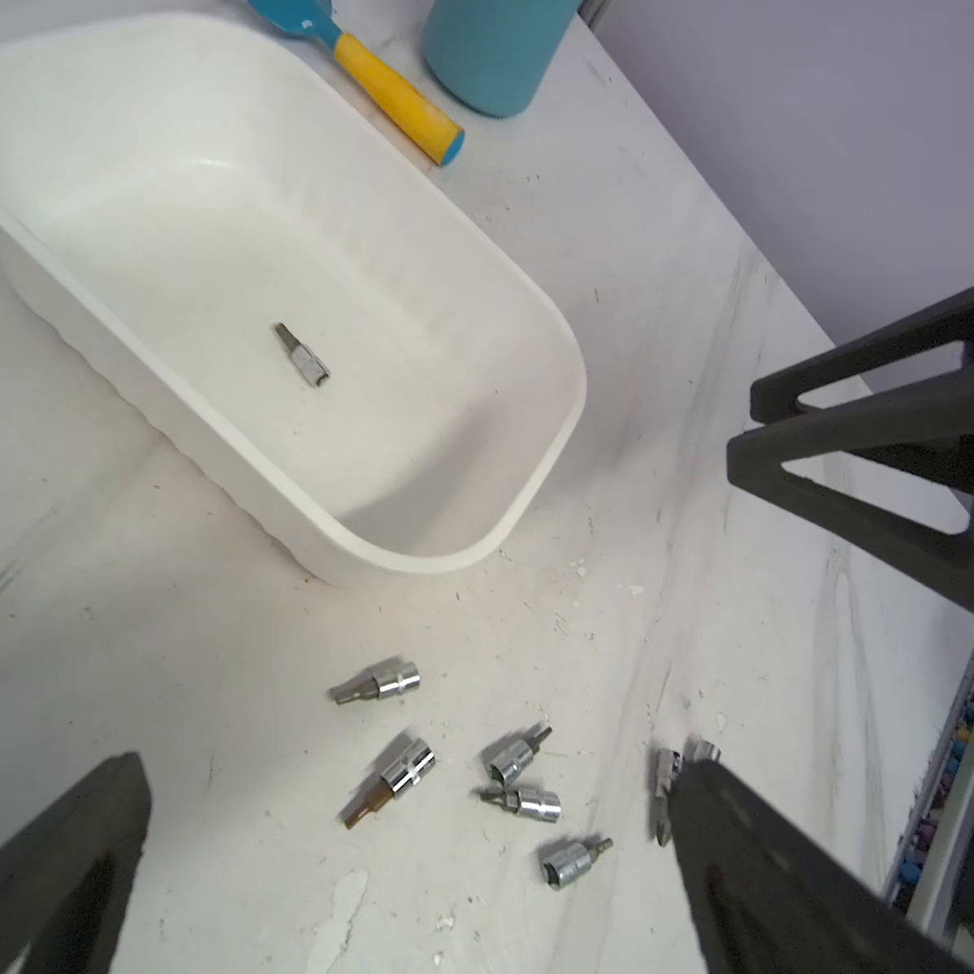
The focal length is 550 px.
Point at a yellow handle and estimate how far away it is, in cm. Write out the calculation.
Pixel: (422, 119)
Opposite edges: (338, 40), (456, 153)
Span in the image = sqrt((456 - 338)**2 + (153 - 40)**2) = 163 px
Actual span ~ 10.5 cm
Distance from the camera = focal length * actual span / span in the image = 550 * 10.5 / 163 = 35.4 cm
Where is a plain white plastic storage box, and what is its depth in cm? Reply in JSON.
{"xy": [199, 204], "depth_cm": 28.2}
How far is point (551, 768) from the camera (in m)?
0.24
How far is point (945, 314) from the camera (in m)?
0.17
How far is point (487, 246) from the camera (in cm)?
26.1
